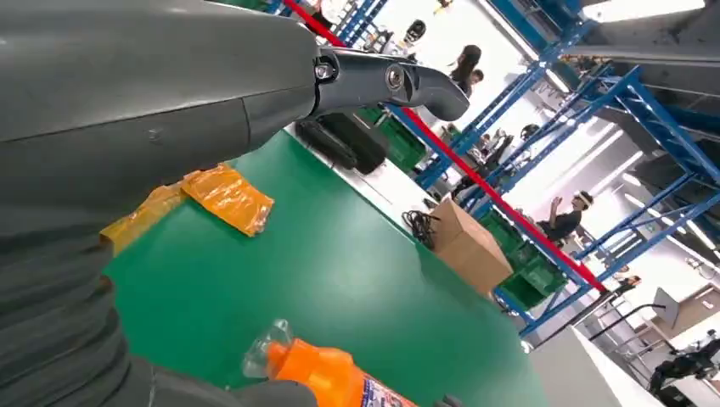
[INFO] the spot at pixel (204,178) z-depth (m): 0.514
